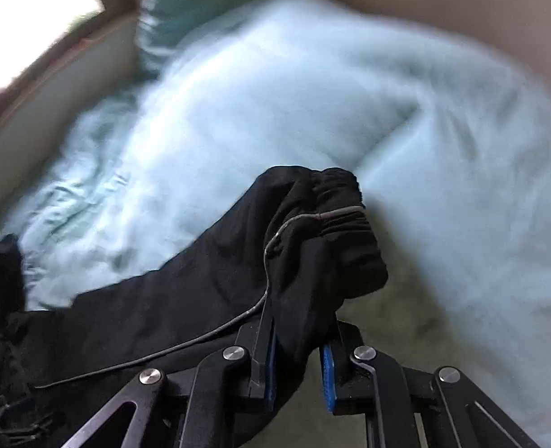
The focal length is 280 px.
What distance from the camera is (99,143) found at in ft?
1.633

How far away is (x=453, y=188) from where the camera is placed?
0.106m

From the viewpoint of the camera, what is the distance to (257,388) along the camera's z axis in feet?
0.218

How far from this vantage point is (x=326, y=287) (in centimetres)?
9.0

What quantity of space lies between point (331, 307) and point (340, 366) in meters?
0.023

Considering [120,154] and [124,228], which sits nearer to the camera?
[124,228]

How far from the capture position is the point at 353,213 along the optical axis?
0.329 ft

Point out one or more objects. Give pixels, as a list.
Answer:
- gathered cuff (342,208)

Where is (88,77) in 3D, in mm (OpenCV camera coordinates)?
(-502, -382, 532)

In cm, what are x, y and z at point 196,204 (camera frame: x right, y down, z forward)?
(-6.4, -1.6, 21.7)

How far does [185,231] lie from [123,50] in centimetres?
64.1

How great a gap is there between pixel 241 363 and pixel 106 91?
705 mm

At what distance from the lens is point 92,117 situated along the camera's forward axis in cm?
50.4

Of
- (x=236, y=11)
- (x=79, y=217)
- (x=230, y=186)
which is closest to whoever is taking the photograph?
(x=230, y=186)

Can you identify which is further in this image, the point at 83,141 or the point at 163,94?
the point at 83,141

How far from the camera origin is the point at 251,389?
0.066m

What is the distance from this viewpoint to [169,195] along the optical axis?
0.814 feet

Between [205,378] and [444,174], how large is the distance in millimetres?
125
